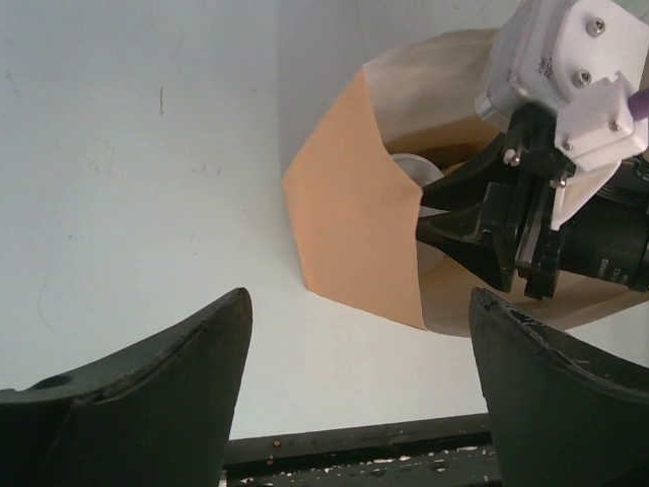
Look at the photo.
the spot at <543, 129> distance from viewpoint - 13.4 centimeters
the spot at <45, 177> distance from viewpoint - 39.5 centimeters
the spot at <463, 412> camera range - 46.7 centimeters
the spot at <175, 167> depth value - 41.7 centimeters
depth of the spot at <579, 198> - 15.8 centimeters
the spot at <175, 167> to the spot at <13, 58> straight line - 15.6 centimeters
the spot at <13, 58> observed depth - 39.4 centimeters
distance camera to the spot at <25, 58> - 39.6 centimeters
